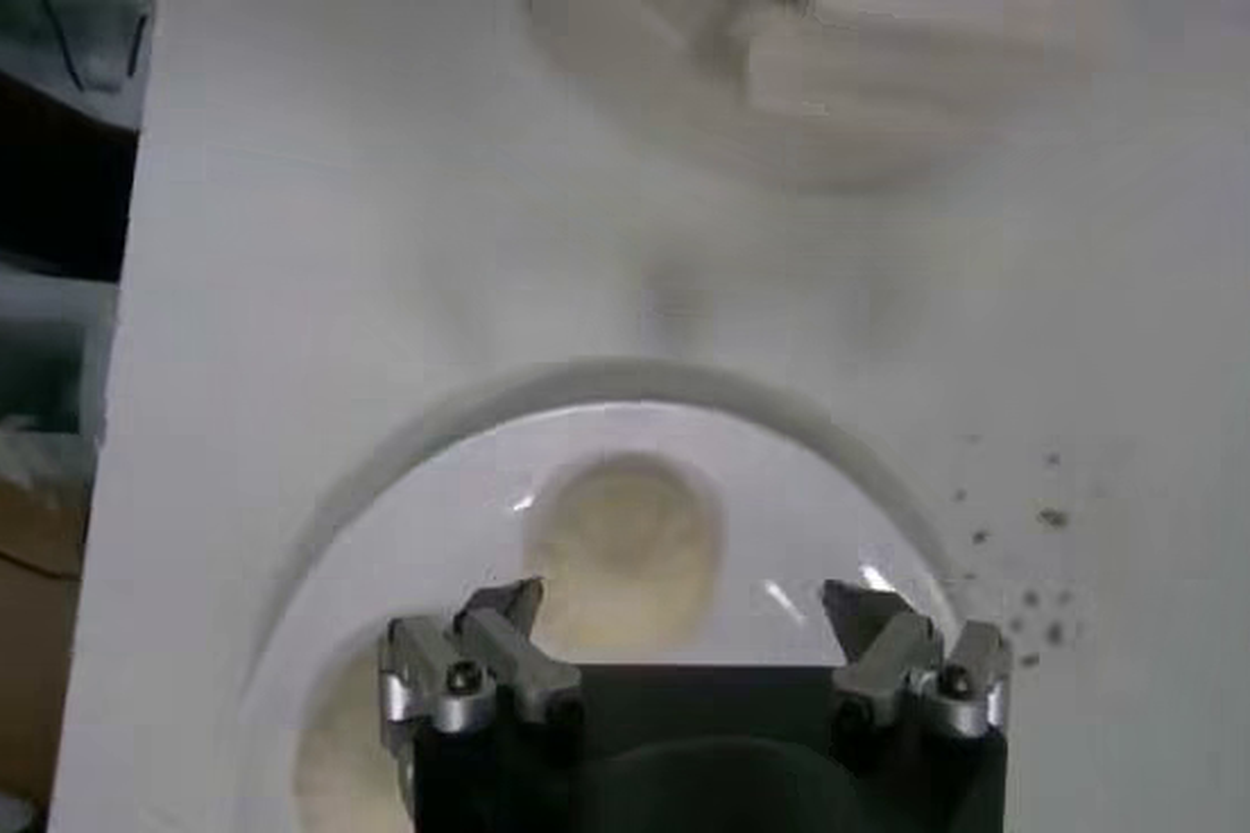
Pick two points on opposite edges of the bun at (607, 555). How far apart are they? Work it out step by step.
Physical size ≈ 8.6 cm
Opposite edges: (523, 560), (718, 549)
Apparent size = √((718 - 523)² + (560 - 549)²) = 195 px
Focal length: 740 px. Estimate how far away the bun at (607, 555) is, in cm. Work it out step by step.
Depth = focal length × physical size / apparent size = 740 × 8.6 / 195 = 32.6 cm
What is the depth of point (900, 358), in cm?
35.2
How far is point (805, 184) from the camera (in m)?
0.355
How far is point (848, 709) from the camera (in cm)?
14.9
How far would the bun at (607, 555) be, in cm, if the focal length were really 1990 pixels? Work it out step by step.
Depth = focal length × physical size / apparent size = 1990 × 8.6 / 195 = 87.8 cm
